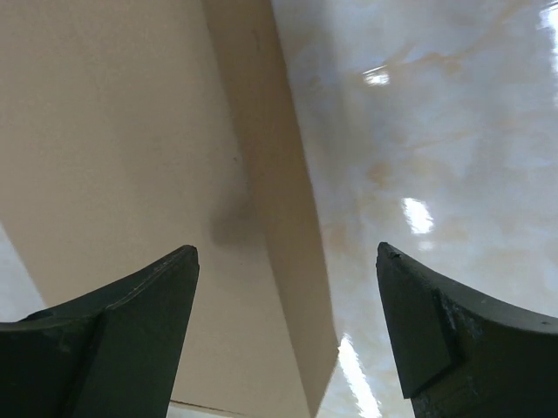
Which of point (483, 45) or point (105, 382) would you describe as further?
point (483, 45)

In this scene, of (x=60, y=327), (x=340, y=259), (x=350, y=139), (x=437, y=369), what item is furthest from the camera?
(x=340, y=259)

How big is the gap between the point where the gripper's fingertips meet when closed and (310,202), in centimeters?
5.6

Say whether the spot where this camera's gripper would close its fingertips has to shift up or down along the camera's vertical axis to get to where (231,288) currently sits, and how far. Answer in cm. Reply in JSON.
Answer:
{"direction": "down", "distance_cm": 1.9}

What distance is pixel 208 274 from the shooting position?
16.4cm

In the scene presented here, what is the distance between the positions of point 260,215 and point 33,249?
0.526ft

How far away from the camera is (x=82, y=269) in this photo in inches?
7.86

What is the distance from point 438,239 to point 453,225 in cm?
1.2

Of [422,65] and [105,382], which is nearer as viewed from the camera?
[105,382]

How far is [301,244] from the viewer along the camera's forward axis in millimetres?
184

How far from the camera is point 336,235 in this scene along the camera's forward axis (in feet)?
0.682

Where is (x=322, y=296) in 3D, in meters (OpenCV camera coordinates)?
(0.024, 0.054, 0.210)

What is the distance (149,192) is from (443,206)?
0.488ft

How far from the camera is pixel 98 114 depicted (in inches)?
5.97

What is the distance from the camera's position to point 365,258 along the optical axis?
0.207 meters

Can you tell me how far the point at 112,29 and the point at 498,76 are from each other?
164 mm

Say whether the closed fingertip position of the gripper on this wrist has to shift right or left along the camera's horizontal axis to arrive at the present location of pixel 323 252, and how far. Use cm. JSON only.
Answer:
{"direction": "right", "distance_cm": 2.5}

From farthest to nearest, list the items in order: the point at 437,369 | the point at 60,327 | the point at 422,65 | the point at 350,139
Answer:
the point at 350,139
the point at 422,65
the point at 437,369
the point at 60,327

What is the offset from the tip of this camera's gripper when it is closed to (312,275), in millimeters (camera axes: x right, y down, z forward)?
(16, 19, 48)

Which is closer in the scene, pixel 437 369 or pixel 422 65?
pixel 437 369

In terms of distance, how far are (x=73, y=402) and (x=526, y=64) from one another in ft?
0.634

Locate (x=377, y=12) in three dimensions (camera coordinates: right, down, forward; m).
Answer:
(0.043, -0.090, 0.154)

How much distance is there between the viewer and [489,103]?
0.154 meters

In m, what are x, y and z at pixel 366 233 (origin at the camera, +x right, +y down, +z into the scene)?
(0.049, 0.014, 0.200)

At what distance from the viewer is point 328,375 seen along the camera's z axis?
21.6 cm

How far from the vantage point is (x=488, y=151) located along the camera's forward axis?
0.531 feet

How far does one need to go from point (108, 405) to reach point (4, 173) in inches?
6.87
